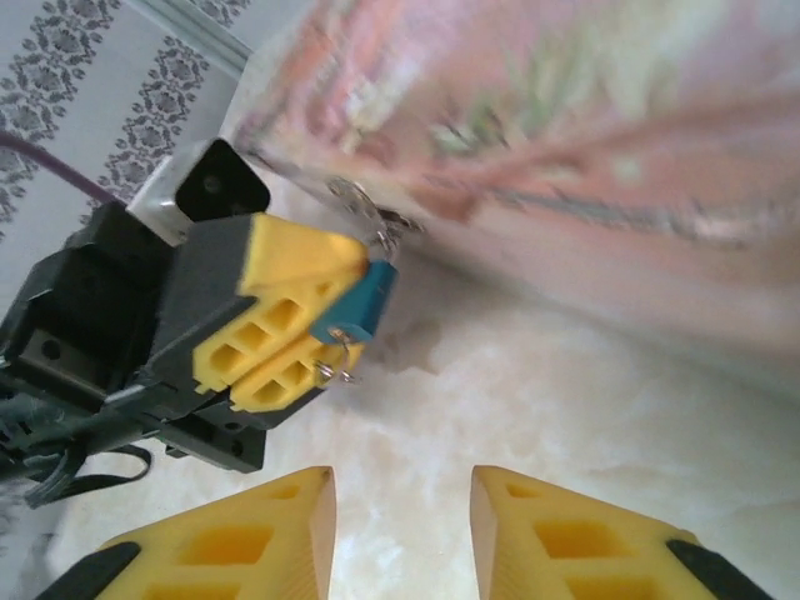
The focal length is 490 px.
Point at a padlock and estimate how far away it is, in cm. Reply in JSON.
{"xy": [363, 300], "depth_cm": 14.9}
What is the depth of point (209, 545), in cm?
7.0
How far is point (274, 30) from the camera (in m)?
0.700
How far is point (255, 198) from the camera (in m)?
0.235
